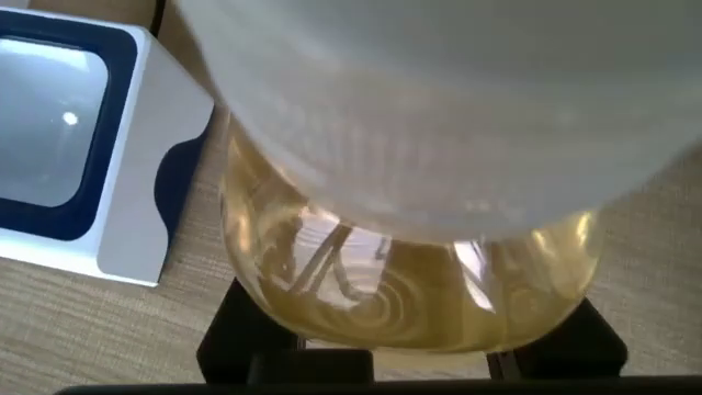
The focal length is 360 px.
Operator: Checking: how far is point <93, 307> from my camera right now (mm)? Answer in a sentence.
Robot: Point <93, 307> is at a depth of 178 millimetres.
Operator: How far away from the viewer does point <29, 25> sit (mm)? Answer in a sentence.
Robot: Looking through the camera, point <29, 25> is about 141 millimetres away.
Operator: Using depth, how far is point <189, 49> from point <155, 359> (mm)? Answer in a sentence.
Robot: The distance of point <189, 49> from point <155, 359> is about 167 millimetres.
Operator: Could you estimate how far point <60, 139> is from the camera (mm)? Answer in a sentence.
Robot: From the viewpoint of this photo, point <60, 139> is 137 millimetres away.
